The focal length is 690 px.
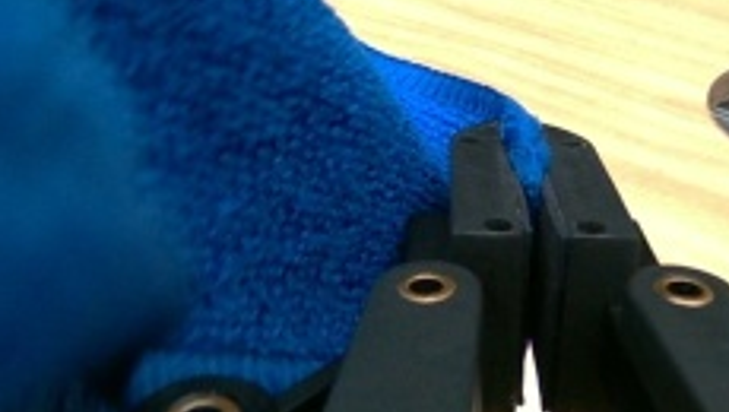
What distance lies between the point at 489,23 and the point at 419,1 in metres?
0.035

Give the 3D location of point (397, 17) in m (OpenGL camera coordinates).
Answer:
(0.015, 0.082, -0.294)

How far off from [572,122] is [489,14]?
2.88 inches

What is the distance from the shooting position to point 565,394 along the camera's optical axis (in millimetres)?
82

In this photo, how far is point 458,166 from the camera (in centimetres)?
9.5

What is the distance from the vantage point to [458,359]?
0.202ft

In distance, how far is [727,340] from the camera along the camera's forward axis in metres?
0.060

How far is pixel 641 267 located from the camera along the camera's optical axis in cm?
7.5

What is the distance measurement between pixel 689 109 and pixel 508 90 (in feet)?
0.218

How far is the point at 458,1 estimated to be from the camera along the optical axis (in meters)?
0.295

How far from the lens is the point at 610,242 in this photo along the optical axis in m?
0.074

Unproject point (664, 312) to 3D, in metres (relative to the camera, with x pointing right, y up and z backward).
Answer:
(0.029, -0.010, -0.065)

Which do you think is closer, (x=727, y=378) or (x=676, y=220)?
(x=727, y=378)

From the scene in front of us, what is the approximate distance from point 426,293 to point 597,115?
0.189 m

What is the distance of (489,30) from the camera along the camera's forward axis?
279 mm

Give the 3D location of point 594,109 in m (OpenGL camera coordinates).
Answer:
(0.084, 0.035, -0.242)

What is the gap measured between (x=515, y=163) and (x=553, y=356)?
0.031 meters

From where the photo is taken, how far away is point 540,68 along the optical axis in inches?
10.26
